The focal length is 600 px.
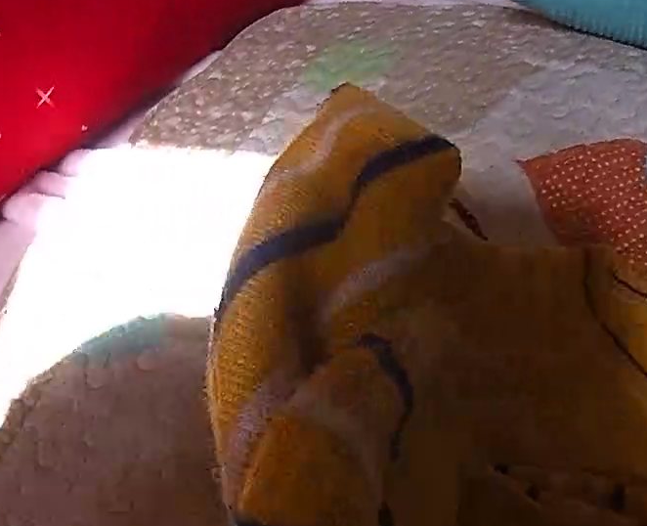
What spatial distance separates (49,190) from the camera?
0.409 m

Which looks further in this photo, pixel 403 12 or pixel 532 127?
pixel 403 12

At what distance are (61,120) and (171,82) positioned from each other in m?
0.109

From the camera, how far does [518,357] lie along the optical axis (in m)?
0.190

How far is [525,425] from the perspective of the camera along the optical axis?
18.0 cm

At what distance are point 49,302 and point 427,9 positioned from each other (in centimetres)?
37.7

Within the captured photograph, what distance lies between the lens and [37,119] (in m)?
0.388

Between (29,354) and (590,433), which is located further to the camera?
(29,354)

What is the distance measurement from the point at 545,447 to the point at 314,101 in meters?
0.288

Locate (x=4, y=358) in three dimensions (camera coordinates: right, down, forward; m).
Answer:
(-0.176, 0.048, 0.295)

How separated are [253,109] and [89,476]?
10.62 inches

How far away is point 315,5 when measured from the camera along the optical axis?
527 millimetres

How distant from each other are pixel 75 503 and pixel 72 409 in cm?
5.1

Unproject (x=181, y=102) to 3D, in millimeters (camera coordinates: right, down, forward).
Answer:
(-107, -126, 443)

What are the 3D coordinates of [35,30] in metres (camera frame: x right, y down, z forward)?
(-0.198, -0.171, 0.368)

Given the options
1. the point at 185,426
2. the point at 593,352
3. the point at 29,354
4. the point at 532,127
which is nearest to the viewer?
the point at 593,352

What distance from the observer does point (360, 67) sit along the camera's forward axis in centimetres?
41.4

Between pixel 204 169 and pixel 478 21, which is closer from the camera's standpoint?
pixel 204 169

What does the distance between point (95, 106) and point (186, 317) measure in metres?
0.225

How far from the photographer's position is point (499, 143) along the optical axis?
33.2 cm

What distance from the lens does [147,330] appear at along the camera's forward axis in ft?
0.951

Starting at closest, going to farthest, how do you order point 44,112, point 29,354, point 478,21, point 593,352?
point 593,352
point 29,354
point 44,112
point 478,21

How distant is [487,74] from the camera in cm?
37.6
